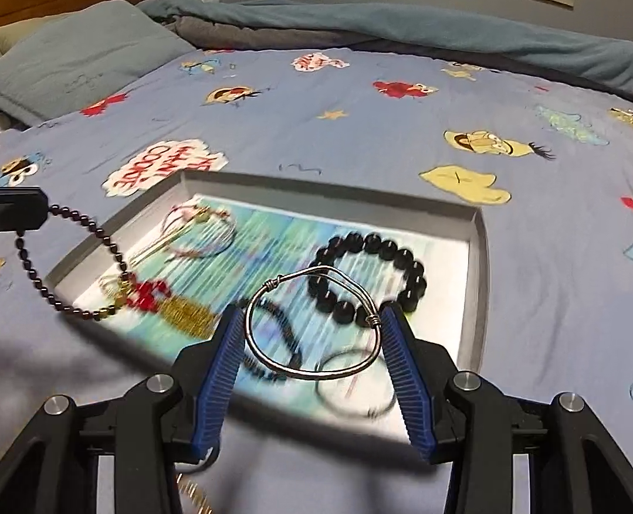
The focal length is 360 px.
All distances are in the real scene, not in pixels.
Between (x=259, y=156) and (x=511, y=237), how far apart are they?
0.30 metres

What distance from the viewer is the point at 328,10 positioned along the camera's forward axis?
3.100ft

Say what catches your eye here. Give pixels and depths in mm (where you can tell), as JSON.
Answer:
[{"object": "blue cartoon quilt", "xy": [578, 224], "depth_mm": 287}, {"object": "grey tray", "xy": [476, 252]}, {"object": "dark bead string", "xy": [79, 262]}, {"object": "pink cord bracelet", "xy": [200, 231]}, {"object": "thin ring", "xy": [352, 384]}, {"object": "silver wire bangle", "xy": [314, 325]}]

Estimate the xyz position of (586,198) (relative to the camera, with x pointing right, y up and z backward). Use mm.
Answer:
(307, 59, -322)

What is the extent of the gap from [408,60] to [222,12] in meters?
0.69

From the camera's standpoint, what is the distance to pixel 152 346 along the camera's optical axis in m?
0.22

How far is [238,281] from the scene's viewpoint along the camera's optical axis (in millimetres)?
265

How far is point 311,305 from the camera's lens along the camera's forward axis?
243mm

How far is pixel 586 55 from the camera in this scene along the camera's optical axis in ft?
2.30

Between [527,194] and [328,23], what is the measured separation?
90.7 centimetres

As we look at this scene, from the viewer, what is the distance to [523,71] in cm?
81.3

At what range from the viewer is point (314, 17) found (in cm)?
94.9

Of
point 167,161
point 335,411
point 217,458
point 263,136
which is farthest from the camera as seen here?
point 263,136

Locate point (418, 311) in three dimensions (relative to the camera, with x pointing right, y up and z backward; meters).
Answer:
(0.067, -0.037, -0.230)

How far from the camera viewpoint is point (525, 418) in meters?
0.07

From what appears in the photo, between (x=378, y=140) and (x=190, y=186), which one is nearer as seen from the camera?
(x=190, y=186)

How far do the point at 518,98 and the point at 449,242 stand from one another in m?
0.55

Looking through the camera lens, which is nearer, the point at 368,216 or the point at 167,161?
the point at 368,216
